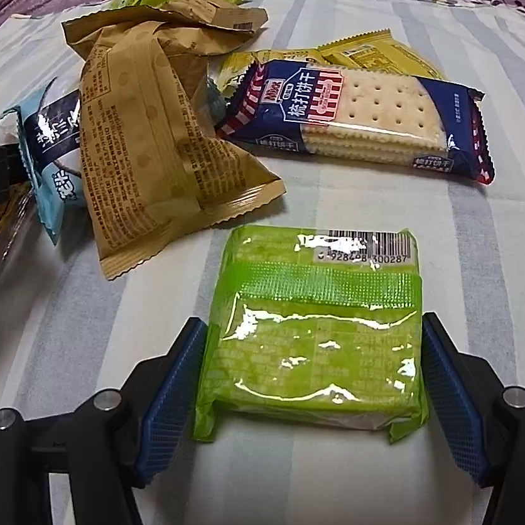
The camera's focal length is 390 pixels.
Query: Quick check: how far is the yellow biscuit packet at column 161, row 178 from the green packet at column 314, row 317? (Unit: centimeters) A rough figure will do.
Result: That's roughly 8 cm.
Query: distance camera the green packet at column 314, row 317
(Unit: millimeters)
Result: Looks like 104 mm.
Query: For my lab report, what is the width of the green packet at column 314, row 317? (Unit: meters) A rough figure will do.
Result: I'd estimate 0.06 m.
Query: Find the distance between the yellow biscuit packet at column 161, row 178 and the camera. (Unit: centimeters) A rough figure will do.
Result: It's 13 cm away.
